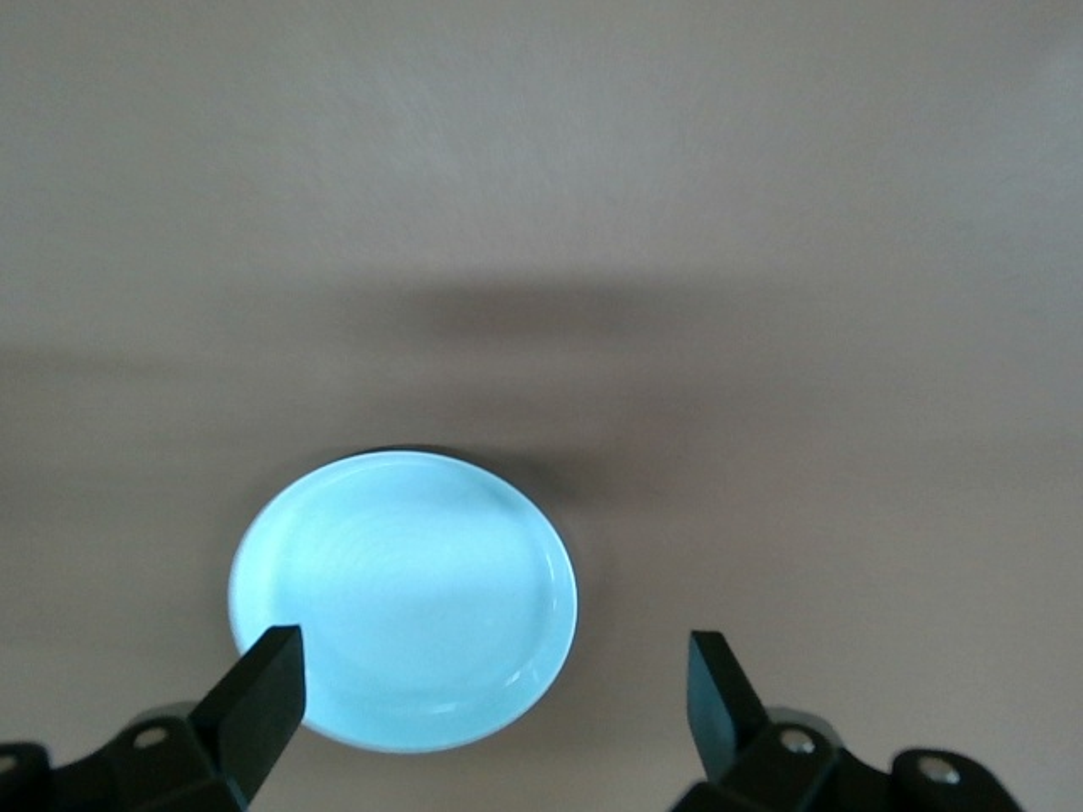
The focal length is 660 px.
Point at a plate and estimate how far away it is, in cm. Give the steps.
Location: (423, 576)
Edge pixels: (300, 479), (514, 720)
Size in the image = √((514 − 300)² + (720 − 479)²) = 322 px
Real size ≈ 18.4 cm
Depth = focal length × real size ÷ size in the image = 660 × 18.4 ÷ 322 = 37.7 cm
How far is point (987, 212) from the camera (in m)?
0.33
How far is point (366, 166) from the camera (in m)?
0.31
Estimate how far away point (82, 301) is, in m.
0.32
